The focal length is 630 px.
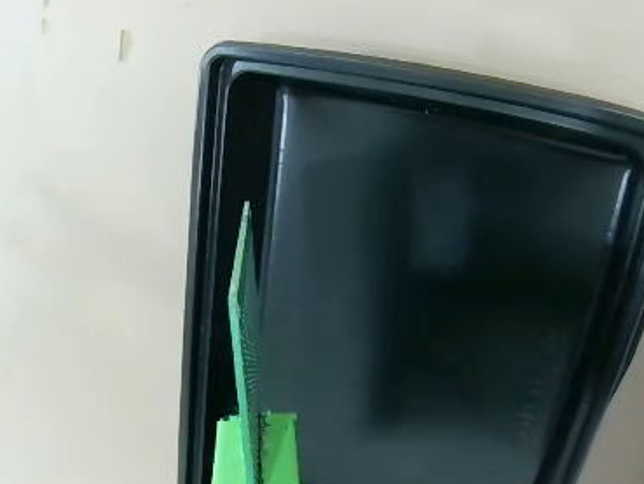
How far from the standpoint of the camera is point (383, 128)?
0.641 ft

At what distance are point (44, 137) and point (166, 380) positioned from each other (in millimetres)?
128

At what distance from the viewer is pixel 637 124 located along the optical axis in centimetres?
13.4

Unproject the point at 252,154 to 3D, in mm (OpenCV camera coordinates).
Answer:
(-23, -29, 205)

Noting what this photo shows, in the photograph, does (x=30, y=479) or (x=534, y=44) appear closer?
(x=534, y=44)

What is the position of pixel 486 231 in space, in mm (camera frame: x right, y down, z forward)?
(49, -4, 186)

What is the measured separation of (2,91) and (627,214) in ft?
0.932

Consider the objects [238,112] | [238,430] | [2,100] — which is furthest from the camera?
[2,100]

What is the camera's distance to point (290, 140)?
0.693 ft

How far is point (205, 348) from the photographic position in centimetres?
21.5

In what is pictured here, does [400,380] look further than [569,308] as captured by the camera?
Yes

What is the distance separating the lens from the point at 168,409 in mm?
273

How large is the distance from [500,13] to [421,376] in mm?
118

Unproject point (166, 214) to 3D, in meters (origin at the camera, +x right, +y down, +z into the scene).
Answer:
(-0.062, -0.012, 0.248)

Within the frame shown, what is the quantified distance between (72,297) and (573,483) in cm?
23.6

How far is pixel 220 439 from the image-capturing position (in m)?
0.129

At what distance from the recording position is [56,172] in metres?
0.276

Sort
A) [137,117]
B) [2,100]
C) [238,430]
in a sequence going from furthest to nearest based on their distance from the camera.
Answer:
[2,100], [137,117], [238,430]

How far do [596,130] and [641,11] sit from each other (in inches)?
1.75

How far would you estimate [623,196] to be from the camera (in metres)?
0.163

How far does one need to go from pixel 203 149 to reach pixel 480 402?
0.394 feet

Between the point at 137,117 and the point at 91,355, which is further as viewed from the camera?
the point at 91,355

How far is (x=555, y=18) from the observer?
0.540 ft
